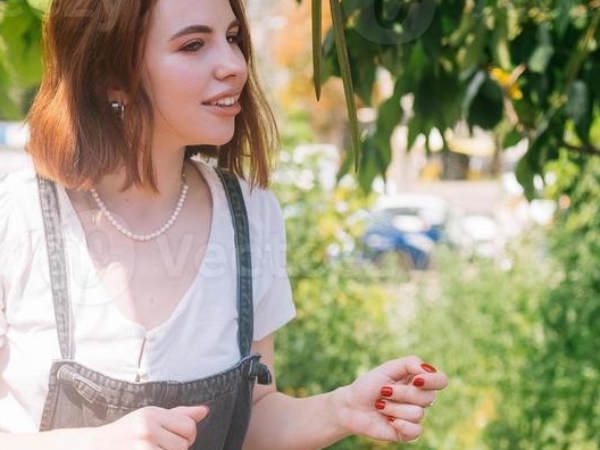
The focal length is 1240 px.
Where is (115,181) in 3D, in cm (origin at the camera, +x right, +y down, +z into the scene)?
(-30, -7, 210)

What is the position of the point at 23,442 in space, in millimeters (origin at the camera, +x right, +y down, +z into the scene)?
(-397, 317, 1850)

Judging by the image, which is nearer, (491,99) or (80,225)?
(80,225)

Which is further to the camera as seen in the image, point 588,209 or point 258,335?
point 588,209

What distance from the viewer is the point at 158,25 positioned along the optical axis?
2.04 m

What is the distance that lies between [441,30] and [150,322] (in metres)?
1.43

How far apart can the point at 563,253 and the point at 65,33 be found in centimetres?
479

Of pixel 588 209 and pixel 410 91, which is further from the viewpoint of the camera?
pixel 588 209

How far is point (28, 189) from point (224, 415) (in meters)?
0.47

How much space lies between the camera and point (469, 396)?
20.5 ft

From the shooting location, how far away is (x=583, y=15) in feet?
13.1

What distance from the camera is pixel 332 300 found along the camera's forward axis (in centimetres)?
560

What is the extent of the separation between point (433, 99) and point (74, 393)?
59.9 inches

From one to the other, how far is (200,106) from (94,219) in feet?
0.83

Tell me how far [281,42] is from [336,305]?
741 inches

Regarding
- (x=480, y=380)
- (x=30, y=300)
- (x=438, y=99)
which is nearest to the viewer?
(x=30, y=300)

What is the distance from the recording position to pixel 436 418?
6135 mm

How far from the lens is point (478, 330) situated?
21.2 feet

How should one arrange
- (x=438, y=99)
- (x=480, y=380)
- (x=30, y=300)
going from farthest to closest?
1. (x=480, y=380)
2. (x=438, y=99)
3. (x=30, y=300)

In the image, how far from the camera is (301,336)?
533 centimetres

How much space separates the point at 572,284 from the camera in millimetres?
6375

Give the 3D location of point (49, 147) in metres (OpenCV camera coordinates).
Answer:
(-0.39, -0.12, 2.03)

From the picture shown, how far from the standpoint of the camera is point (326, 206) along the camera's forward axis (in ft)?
18.5
